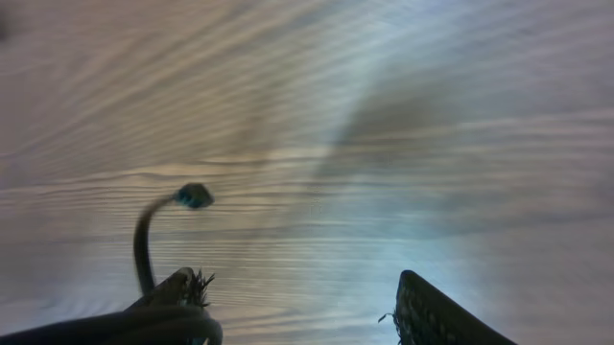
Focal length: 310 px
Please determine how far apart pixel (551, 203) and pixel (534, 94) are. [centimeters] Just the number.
8.0
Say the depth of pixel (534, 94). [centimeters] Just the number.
20.8
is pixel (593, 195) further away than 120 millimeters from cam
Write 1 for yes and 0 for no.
1
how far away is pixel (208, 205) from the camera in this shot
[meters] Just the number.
0.307
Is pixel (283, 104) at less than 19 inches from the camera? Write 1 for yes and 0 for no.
1
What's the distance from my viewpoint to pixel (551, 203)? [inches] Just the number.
8.7
